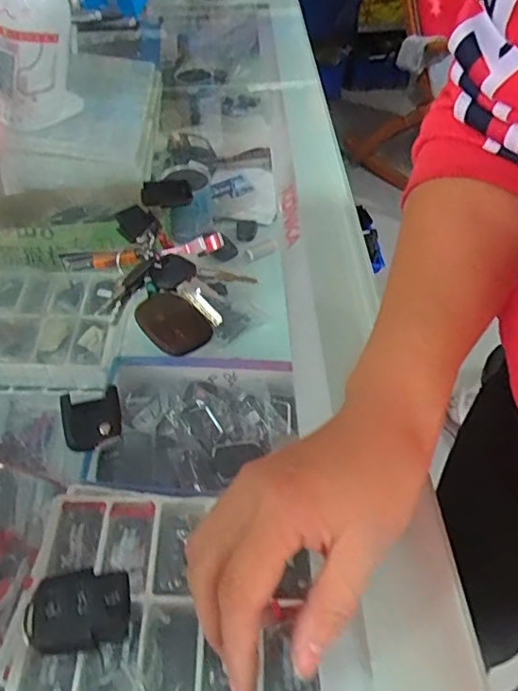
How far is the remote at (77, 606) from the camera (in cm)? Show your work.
Edge pixels: (25, 611), (131, 611)
Physical size ≈ 4.7 cm
Size in pixels = 131 - 25 = 106 px
Focal length ≈ 530 px
Distance = focal length · physical size / size in pixels = 530 · 4.7 / 106 = 23.5 cm
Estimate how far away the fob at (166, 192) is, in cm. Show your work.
Edge pixels: (140, 193), (192, 193)
Physical size ≈ 4.7 cm
Size in pixels = 192 - 140 = 52 px
Distance = focal length · physical size / size in pixels = 530 · 4.7 / 52 = 47.9 cm
